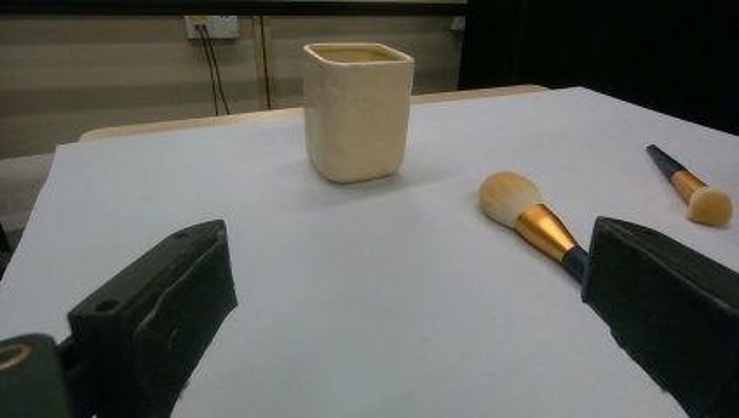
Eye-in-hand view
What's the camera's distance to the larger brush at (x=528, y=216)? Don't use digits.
Two hundred eighty-eight millimetres.
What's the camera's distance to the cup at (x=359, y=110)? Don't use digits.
Three hundred twelve millimetres.
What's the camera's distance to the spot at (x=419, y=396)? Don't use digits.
One hundred eighty-six millimetres.
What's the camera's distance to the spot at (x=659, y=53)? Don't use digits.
One thousand fifty-six millimetres.
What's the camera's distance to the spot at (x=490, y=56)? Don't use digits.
One thousand four hundred seventy-two millimetres.
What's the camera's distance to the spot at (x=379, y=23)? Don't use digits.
One thousand six hundred seventeen millimetres.
